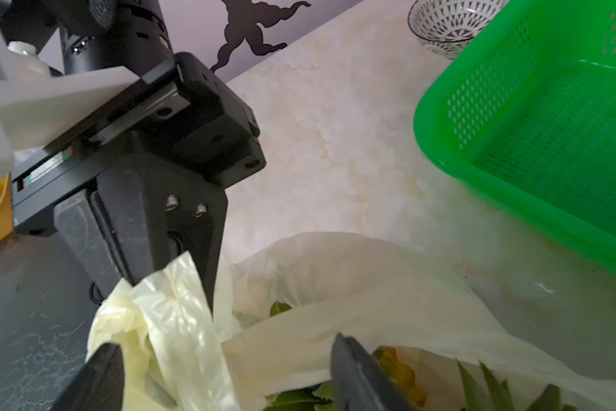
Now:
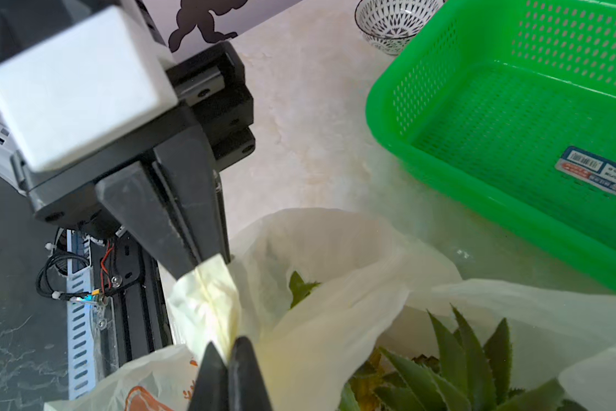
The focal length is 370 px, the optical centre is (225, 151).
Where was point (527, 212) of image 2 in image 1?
[613, 245]
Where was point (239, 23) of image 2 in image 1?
[288, 34]
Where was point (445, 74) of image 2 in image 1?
[515, 79]
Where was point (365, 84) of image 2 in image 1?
[421, 92]
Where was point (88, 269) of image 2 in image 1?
hidden
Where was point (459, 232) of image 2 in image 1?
[532, 262]
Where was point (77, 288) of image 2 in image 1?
hidden
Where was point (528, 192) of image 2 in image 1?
out of view
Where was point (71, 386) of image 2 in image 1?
hidden
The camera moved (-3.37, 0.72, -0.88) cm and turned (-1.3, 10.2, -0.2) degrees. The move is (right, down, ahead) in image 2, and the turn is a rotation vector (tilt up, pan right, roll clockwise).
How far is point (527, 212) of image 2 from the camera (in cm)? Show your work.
In image 1: (613, 245)
Lens distortion: small
With the camera's turn undone = (613, 245) rotated by (1.3, -10.2, 0.2) degrees = (494, 224)
Parallax in x = 494 − 527 = -33 px
Pixels from centre = 494 − 225 = 269 px
Depth = (focal length × move right − pixels from centre × move ahead) ÷ parallax = (370 × (-3.37) − 269 × (-0.88)) ÷ (-33) = (-1246.9 − (-236.72)) ÷ (-33) = -1010.18 ÷ (-33) = 30.6 cm
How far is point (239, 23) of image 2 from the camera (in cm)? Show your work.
In image 1: (288, 34)
Lens distortion: small, but non-square pixels can throw off triangulation
Depth by eye ≈ 76.0 cm
